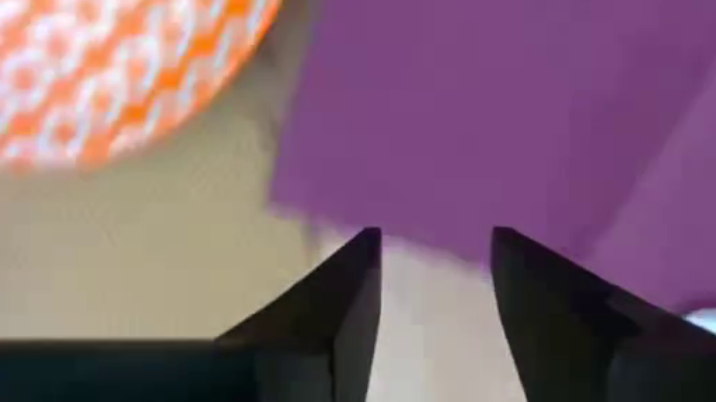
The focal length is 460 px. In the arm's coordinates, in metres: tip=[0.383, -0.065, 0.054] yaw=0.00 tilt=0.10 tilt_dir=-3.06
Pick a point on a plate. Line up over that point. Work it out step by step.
Plate: at (111, 6)
Where the gripper would land: (435, 165)
Gap right in the image ≈ -0.104 m
Gap up in the image ≈ 0.052 m
Image right, in the arm's axes = (cos(yaw), sin(yaw)) = (cos(0.00), sin(0.00)) = (1.000, 0.000)
Image up, in the arm's axes = (-sin(yaw), cos(yaw)) = (0.000, 1.000)
Move = gap right * image right + gap up * image up = -0.104 * (1.000, 0.000) + 0.052 * (0.000, 1.000) = (-0.104, 0.052) m
Target = tip + move = (0.383, -0.065) + (-0.104, 0.052) = (0.279, -0.013) m
Length of the move = sqrt((-0.104)^2 + 0.052^2) = 0.116 m
Already lined up (within 0.02 m)? 0.116 >= 0.02, so no
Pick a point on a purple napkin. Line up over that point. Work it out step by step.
Purple napkin: at (572, 72)
Where the gripper would land: (435, 165)
Gap right in the image ≈ 0.042 m
Gap up in the image ≈ 0.033 m
Image right, in the arm's axes = (cos(yaw), sin(yaw)) = (cos(0.00), sin(0.00)) = (1.000, 0.000)
Image up, in the arm's axes = (-sin(yaw), cos(yaw)) = (0.000, 1.000)
Move = gap right * image right + gap up * image up = 0.042 * (1.000, 0.000) + 0.033 * (0.000, 1.000) = (0.042, 0.033) m
Target = tip + move = (0.383, -0.065) + (0.042, 0.033) = (0.425, -0.032) m
Length of the move = sqrt(0.042^2 + 0.033^2) = 0.053 m
Already lined up (within 0.02 m)? 0.053 >= 0.02, so no
